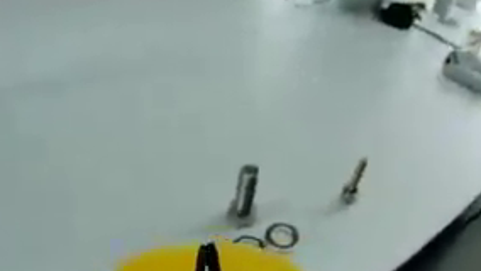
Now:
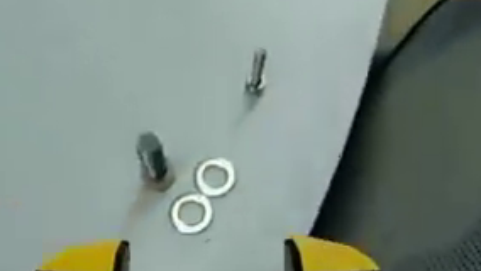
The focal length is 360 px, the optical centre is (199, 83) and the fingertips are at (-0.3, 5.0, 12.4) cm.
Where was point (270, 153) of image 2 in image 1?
[339, 243]
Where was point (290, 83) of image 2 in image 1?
[379, 204]
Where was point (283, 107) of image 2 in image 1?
[366, 218]
